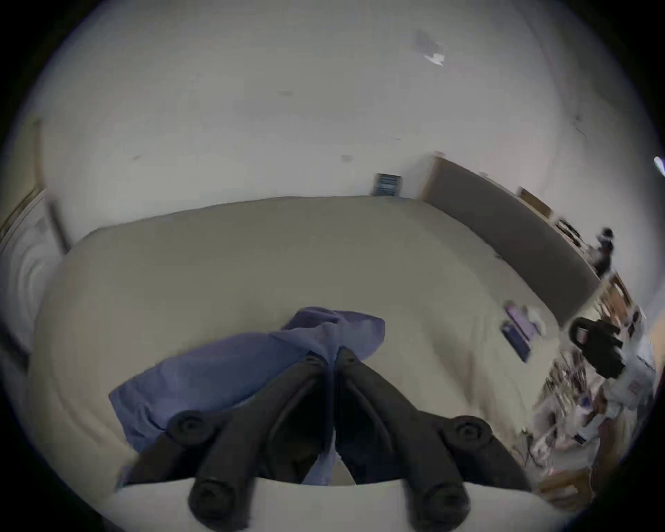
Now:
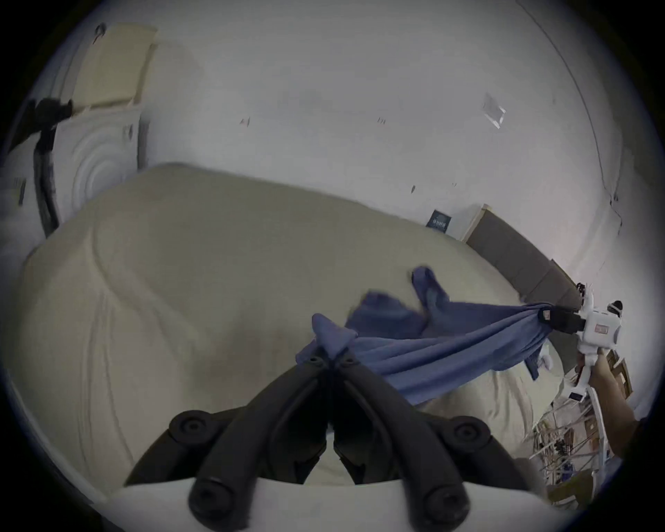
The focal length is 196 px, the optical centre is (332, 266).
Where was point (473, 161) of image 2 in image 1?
[412, 106]
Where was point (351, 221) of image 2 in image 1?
[268, 240]
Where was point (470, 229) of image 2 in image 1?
[426, 184]
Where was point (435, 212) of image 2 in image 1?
[380, 176]
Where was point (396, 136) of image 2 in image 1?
[305, 106]
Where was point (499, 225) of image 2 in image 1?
[460, 173]
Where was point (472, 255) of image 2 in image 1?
[435, 214]
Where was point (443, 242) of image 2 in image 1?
[397, 212]
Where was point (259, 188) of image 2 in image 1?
[165, 236]
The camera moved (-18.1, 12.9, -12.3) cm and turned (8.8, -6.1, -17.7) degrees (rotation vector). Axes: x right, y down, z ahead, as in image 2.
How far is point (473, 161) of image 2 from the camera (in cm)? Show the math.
Same point in image 1: (412, 106)
Lens distortion: too large to triangulate
Depth by eye ~ 93.3 cm
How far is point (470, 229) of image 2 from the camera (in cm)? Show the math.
Same point in image 1: (426, 184)
Lens distortion: too large to triangulate
Depth by eye ~ 119.2 cm
